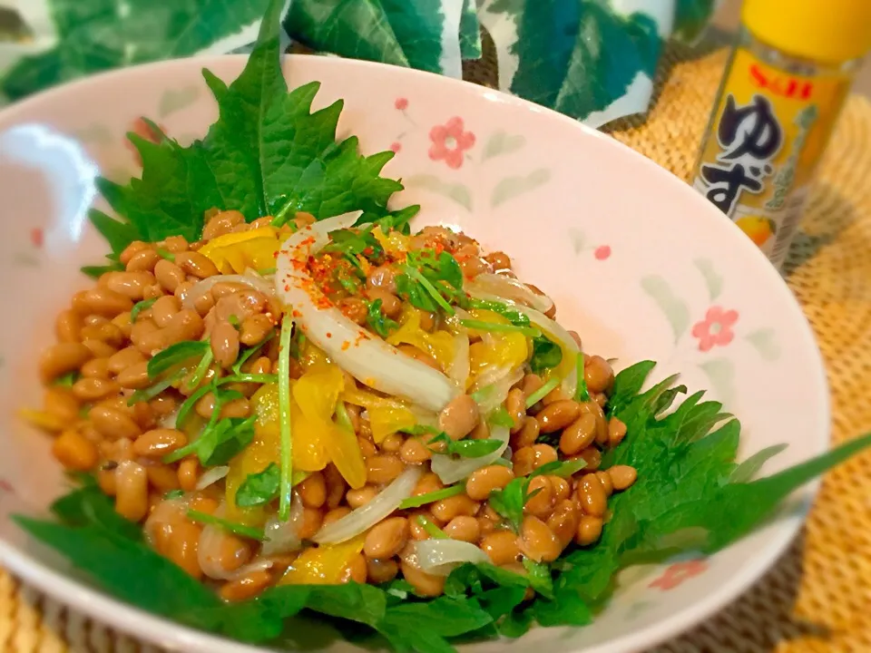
how wide would u say the sliced onion at pixel (347, 333) is
[centimetres] Return JSON. -> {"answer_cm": 1}
Tell me the distance between the camera and the sliced onion at pixel (347, 333). [centimetres] Return JSON. -> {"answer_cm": 27}
Would a 4 centimetres slot accommodate the yellow pickled vegetable at pixel (270, 451) widthwise? Return JSON. -> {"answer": true}
Longest side of the shredded green herb garnish at pixel (284, 418) — how long, in centimetres? Return JSON. -> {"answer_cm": 5}
